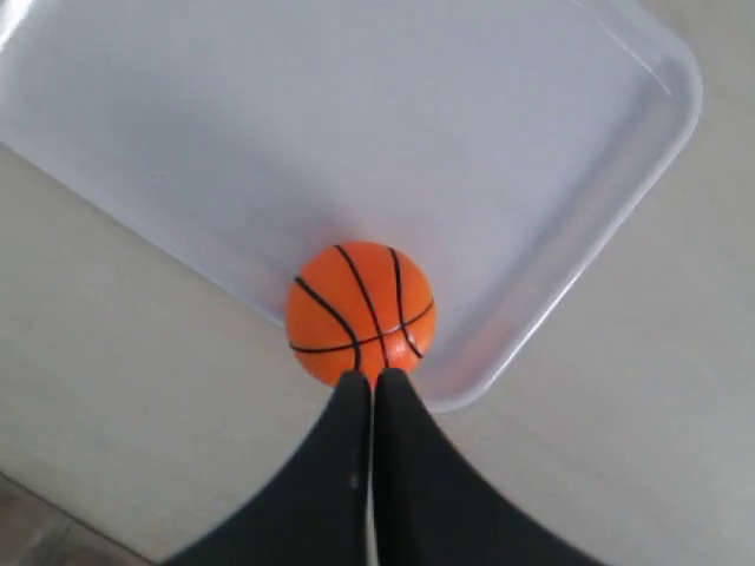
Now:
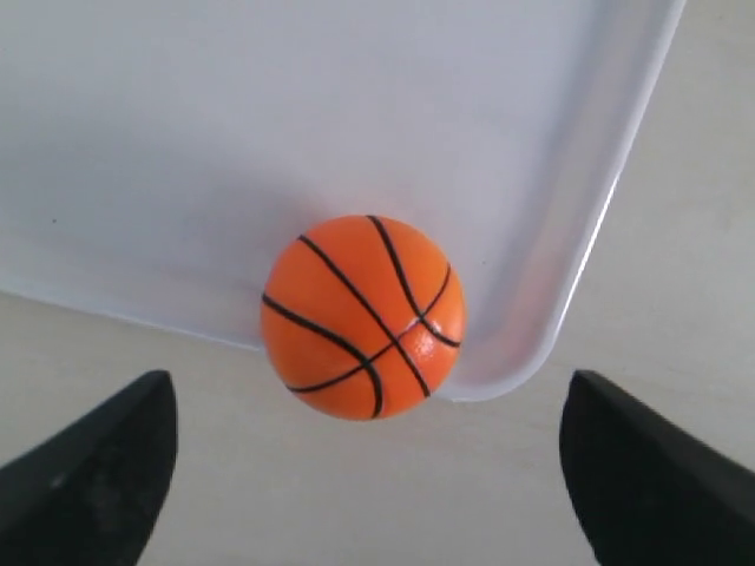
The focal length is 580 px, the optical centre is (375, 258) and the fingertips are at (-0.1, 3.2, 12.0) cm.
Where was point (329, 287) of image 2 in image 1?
[348, 285]
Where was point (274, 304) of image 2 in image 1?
[304, 285]
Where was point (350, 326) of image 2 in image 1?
[354, 316]
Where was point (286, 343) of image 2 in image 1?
[304, 314]
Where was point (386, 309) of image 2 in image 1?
[382, 313]
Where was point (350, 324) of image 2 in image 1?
[355, 315]
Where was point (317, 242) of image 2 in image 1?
[349, 253]
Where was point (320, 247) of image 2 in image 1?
[350, 257]
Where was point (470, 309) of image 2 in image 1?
[436, 337]
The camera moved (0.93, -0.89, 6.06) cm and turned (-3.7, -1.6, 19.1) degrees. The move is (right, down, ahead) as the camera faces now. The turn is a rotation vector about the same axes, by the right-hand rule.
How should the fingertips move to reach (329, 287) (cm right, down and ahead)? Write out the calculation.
In image 1: (348, 285)
Lens distortion: small
Without the rotation = (348, 285) rotated by (3.7, 1.6, -19.1) degrees = (368, 253)
Parallax in x = 368 - 329 = 39 px
Pixels from centre = 368 - 375 = -7 px
Depth = (focal length * move right - pixels from centre * move ahead) / parallax = (580 * 0.93 - (-7) * 6.06) / 39 = (539.4 - (-42.42)) / 39 = 581.82 / 39 = 14.9 cm
Right of the camera = (x - centre x) * depth / focal length = (329 - 375) * 14.9 / 580 = -1.2 cm
Down from the camera = (y - centre y) * depth / focal length = (287 - 258) * 14.9 / 580 = 0.7 cm
Offset = (right, down, depth) - fingertips = (-1.2, 0.7, 14.9) - (-0.1, 3.2, 12.0) = (-1.1, -2.5, 2.9) cm
Between the fingers? no
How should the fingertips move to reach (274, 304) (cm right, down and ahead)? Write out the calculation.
In image 1: (304, 285)
Lens distortion: small
Without the rotation = (304, 285) rotated by (3.7, 1.6, -19.1) degrees = (327, 267)
Parallax in x = 327 - 274 = 53 px
Pixels from centre = 327 - 375 = -48 px
Depth = (focal length * move right - pixels from centre * move ahead) / parallax = (580 * 0.93 - (-48) * 6.06) / 53 = (539.4 - (-290.88)) / 53 = 830.28 / 53 = 15.7 cm
Right of the camera = (x - centre x) * depth / focal length = (274 - 375) * 15.7 / 580 = -2.7 cm
Down from the camera = (y - centre y) * depth / focal length = (304 - 258) * 15.7 / 580 = 1.2 cm
Offset = (right, down, depth) - fingertips = (-2.7, 1.2, 15.7) - (-0.1, 3.2, 12.0) = (-2.6, -2.0, 3.7) cm
Between the fingers? no
